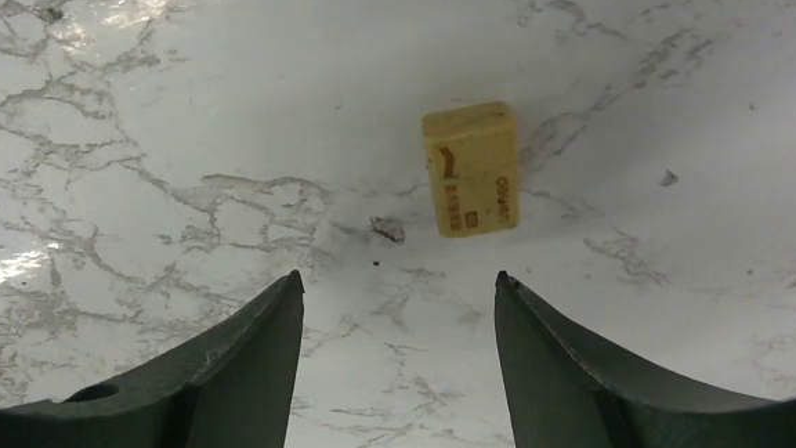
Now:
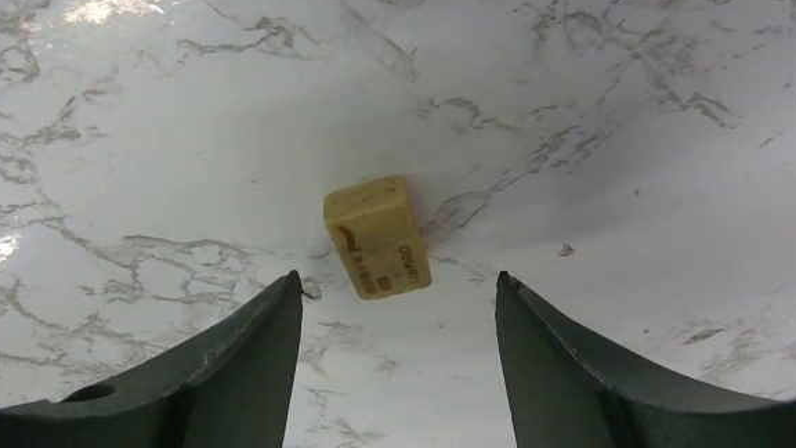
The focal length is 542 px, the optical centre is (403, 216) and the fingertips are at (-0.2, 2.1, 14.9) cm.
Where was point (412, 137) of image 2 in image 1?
[510, 49]
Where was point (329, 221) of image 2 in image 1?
[430, 141]
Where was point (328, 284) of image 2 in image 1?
[412, 224]
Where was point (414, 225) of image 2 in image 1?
[515, 151]
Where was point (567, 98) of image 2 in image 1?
out of view
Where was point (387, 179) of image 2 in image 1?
[490, 103]
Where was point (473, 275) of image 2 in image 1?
[566, 211]
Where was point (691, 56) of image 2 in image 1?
out of view
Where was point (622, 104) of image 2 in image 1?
out of view
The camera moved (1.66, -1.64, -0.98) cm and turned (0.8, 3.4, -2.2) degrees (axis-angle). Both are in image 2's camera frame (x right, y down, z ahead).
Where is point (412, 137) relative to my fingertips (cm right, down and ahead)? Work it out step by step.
In image 1: (510, 49)
Lens distortion: small
With the camera's turn undone = (510, 49) rotated by (-0.8, -3.4, 2.2) degrees = (483, 62)
Disparity in y = 62 - 137 = -75 px
Pixels from centre = 62 - 216 = -154 px
Depth = (focal length · move down - pixels from centre · move ahead) / disparity = (542 · (-1.64) - (-154) · (-0.98)) / (-75) = (-888.88 - 150.92) / (-75) = -1039.8 / (-75) = 13.9 cm
Right of the camera = (x - centre x) · depth / focal length = (412 - 403) · 13.9 / 542 = 0.2 cm
Down from the camera = (y - centre y) · depth / focal length = (137 - 216) · 13.9 / 542 = -2.0 cm
From the fingertips = (right, down, depth) - fingertips = (0.2, -2.0, 13.9) - (-0.2, 2.1, 14.9) = (0.4, -4.1, -1.0) cm
Between the fingers? no
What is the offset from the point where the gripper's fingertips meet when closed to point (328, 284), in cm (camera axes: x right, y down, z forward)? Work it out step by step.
In image 1: (412, 224)
Lens distortion: small
With the camera's turn undone = (412, 224) rotated by (-0.8, -3.4, 2.2) degrees = (379, 231)
Disparity in y = 231 - 284 = -53 px
Pixels from centre = 231 - 216 = 15 px
Depth = (focal length · move down - pixels from centre · move ahead) / disparity = (542 · (-1.64) - 15 · (-0.98)) / (-53) = (-888.88 - (-14.7)) / (-53) = -874.18 / (-53) = 16.5 cm
Right of the camera = (x - centre x) · depth / focal length = (328 - 403) · 16.5 / 542 = -2.3 cm
Down from the camera = (y - centre y) · depth / focal length = (284 - 216) · 16.5 / 542 = 2.1 cm
From the fingertips = (right, down, depth) - fingertips = (-2.3, 2.1, 16.5) - (-0.2, 2.1, 14.9) = (-2.1, 0.0, 1.6) cm
Between the fingers? maybe
